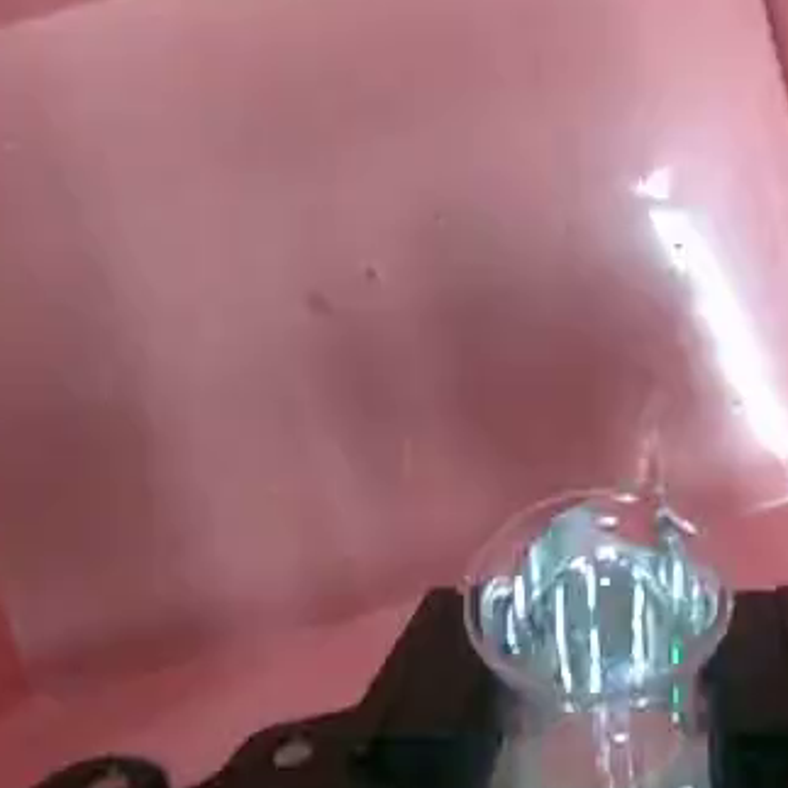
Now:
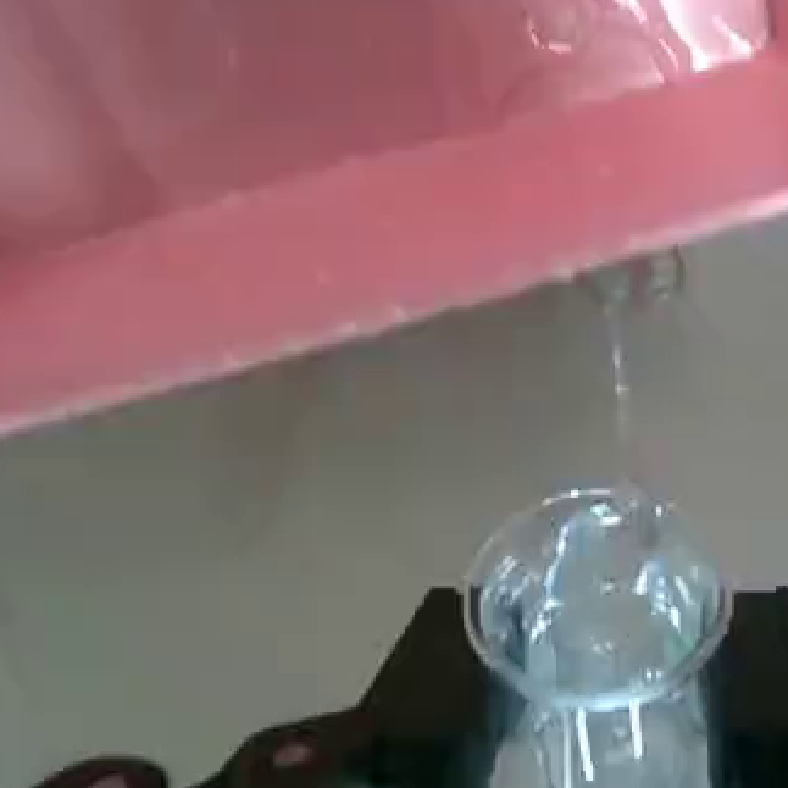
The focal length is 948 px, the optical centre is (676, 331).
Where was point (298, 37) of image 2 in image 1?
[492, 465]
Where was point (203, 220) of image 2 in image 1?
[395, 618]
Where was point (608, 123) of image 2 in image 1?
[747, 538]
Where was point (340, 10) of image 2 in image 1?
[527, 444]
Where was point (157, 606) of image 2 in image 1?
out of view
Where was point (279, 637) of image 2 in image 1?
out of view
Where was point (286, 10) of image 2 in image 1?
[485, 444]
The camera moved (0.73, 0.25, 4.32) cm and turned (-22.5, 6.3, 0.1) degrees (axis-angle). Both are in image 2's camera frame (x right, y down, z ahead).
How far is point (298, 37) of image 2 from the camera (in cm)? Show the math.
Same point in image 1: (492, 465)
Lens distortion: small
Corrected for the turn = (492, 465) rotated by (22.5, -6.3, -0.1) degrees = (374, 85)
Disparity in x = 374 − 298 = 76 px
Pixels from centre = 374 − 676 = -302 px
Depth = (focal length × move right − pixels from centre × move ahead) ÷ disparity = (948 × 0.73 − (-302) × 4.32) ÷ 76 = (692.04 − (-1304.64)) ÷ 76 = 1996.68 ÷ 76 = 26.3 cm
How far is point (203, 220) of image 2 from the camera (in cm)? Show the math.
Same point in image 1: (395, 618)
Lens distortion: small
Corrected for the turn = (395, 618) rotated by (22.5, -6.3, -0.1) degrees = (290, 241)
Disparity in x = 290 − 203 = 87 px
Pixels from centre = 290 − 676 = -386 px
Depth = (focal length × move right − pixels from centre × move ahead) ÷ disparity = (948 × 0.73 − (-386) × 4.32) ÷ 87 = (692.04 − (-1667.52)) ÷ 87 = 2359.56 ÷ 87 = 27.1 cm
